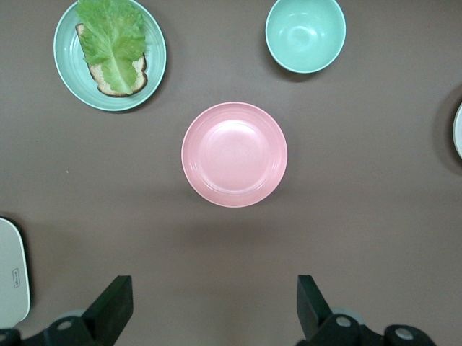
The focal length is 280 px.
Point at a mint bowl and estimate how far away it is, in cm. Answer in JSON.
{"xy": [305, 30], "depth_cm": 49.5}
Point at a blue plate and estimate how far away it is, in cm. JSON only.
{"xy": [71, 65], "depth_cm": 50.3}
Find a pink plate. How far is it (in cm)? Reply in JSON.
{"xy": [234, 147], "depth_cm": 53.4}
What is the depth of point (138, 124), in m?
0.532
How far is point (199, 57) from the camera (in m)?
0.514
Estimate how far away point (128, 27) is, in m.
0.475
